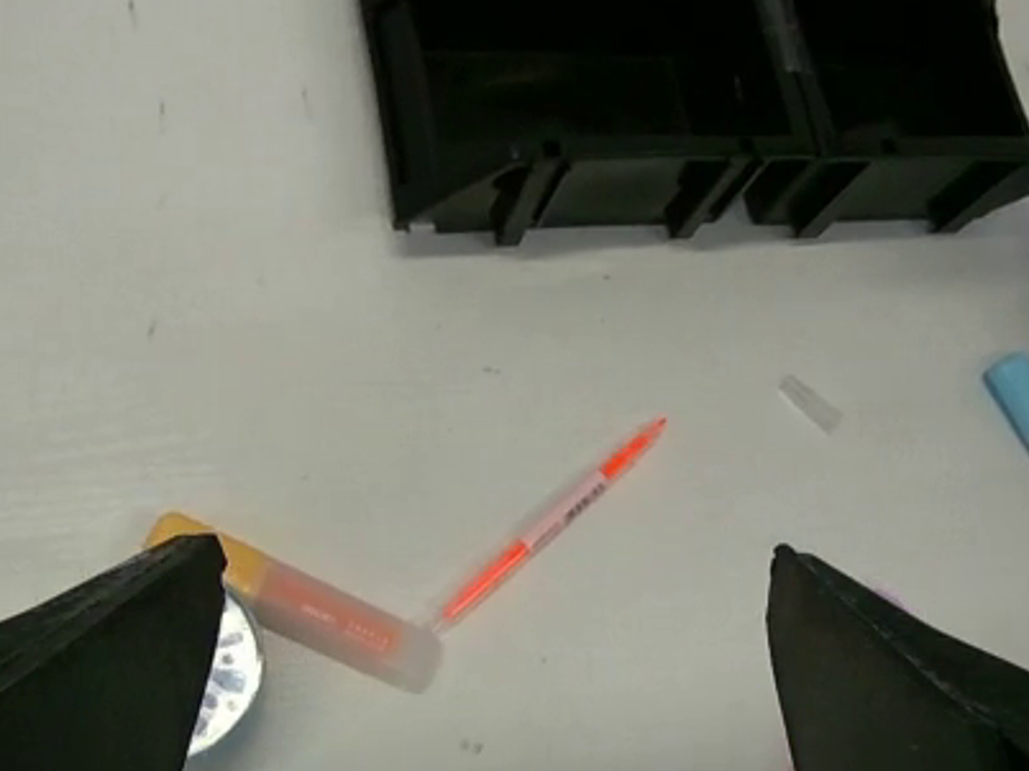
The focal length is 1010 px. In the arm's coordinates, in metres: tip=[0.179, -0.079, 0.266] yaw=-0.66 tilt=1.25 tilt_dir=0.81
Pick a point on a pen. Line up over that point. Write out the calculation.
Pen: at (572, 505)
Where the gripper would land: (323, 718)
Offset right in the picture ≈ 0.098 m
Offset up in the picture ≈ 0.091 m
Picture right, in the arm's axes = (cos(yaw), sin(yaw)) = (cos(-0.66), sin(-0.66)) = (0.790, -0.613)
Picture up, in the arm's axes = (-sin(yaw), cos(yaw)) = (0.613, 0.790)
Move = offset right × picture right + offset up × picture up = 0.098 × (0.790, -0.613) + 0.091 × (0.613, 0.790) = (0.133, 0.012) m
New position = tip + move = (0.179, -0.079) + (0.133, 0.012) = (0.312, -0.067) m
Distance to move = √(0.133² + 0.012²) = 0.134 m
Lined up already (within 0.02 m)? 0.134 ≥ 0.02, so no
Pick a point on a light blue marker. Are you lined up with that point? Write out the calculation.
Light blue marker: at (1017, 380)
Where the gripper would land: (323, 718)
Offset right in the picture ≈ 0.331 m
Offset up in the picture ≈ 0.174 m
Picture right, in the arm's axes = (cos(yaw), sin(yaw)) = (cos(-0.66), sin(-0.66)) = (0.790, -0.613)
Picture up, in the arm's axes = (-sin(yaw), cos(yaw)) = (0.613, 0.790)
Move = offset right × picture right + offset up × picture up = 0.331 × (0.790, -0.613) + 0.174 × (0.613, 0.790) = (0.368, -0.065) m
New position = tip + move = (0.179, -0.079) + (0.368, -0.065) = (0.547, -0.144) m
Distance to move = √(0.368² + (-0.065)²) = 0.374 m
Lined up (within 0.02 m)? 0.374 ≥ 0.02, so no
